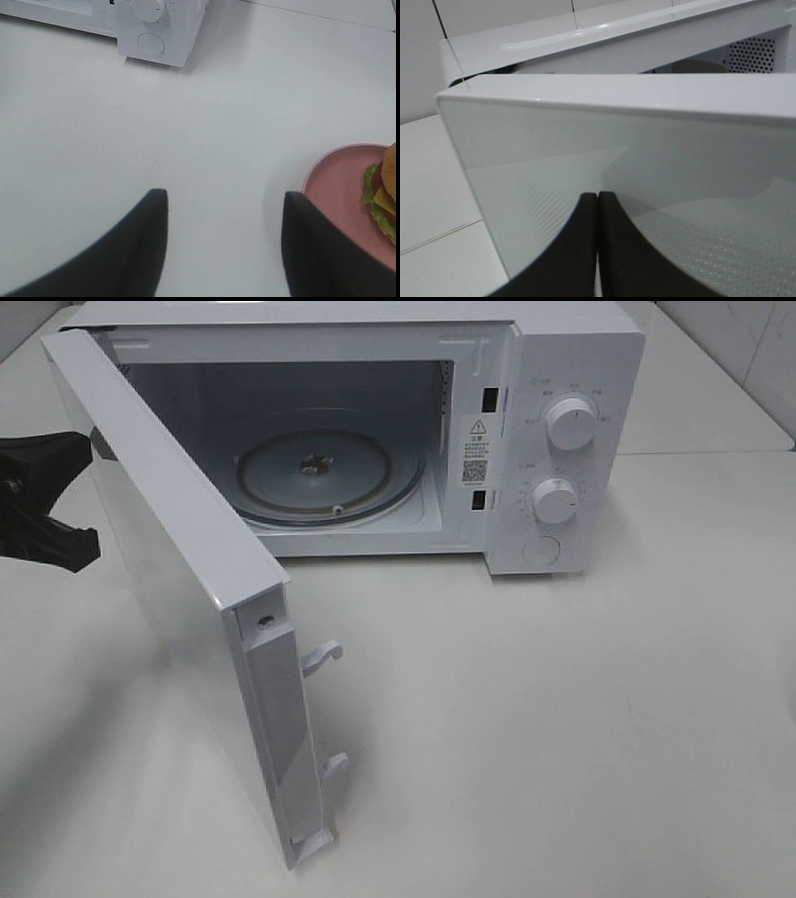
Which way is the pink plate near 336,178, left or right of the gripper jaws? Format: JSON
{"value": "right"}

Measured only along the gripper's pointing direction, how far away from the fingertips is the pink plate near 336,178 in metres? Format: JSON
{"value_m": 0.276}

